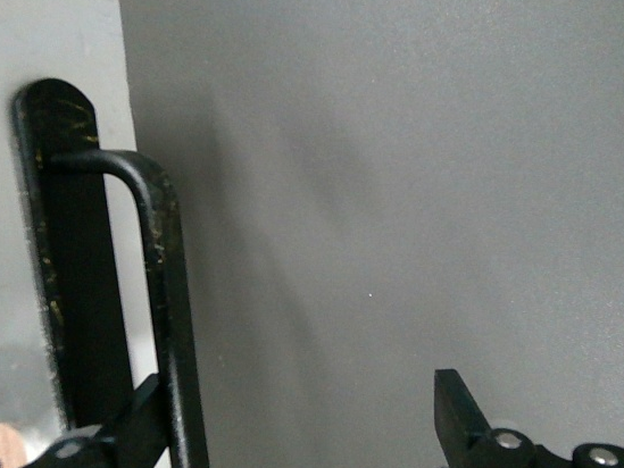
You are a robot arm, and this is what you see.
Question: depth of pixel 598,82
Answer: 22.7 cm.

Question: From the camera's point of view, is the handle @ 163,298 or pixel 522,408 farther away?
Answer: Pixel 522,408.

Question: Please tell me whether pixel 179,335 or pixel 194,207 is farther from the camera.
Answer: Pixel 194,207.

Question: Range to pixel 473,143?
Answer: 24.8 cm.

